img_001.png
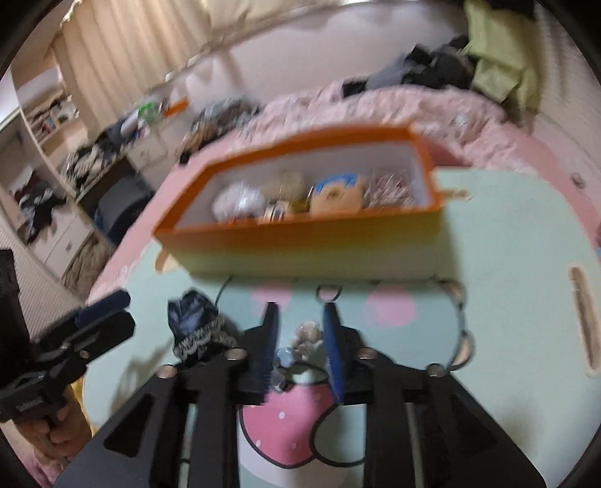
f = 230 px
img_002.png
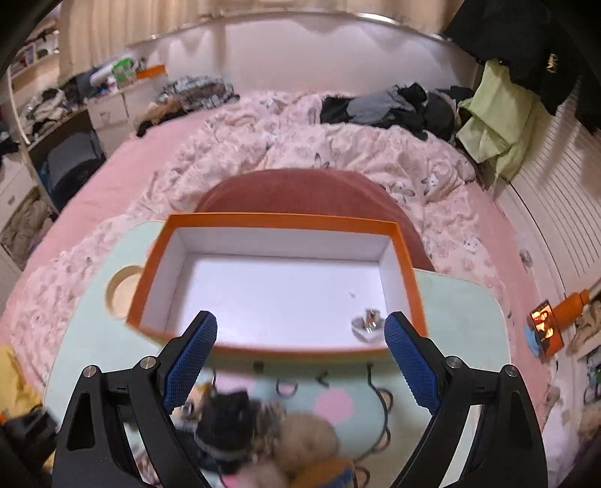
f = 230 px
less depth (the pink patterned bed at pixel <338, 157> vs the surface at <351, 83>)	the pink patterned bed at pixel <338, 157>
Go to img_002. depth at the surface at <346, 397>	175 mm
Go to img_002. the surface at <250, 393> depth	175 mm
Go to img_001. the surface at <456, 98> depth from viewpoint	425 mm
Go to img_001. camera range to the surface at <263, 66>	1010 mm
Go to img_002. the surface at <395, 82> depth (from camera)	902 mm
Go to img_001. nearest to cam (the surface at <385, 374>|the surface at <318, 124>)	the surface at <385, 374>
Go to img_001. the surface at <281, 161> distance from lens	237 mm
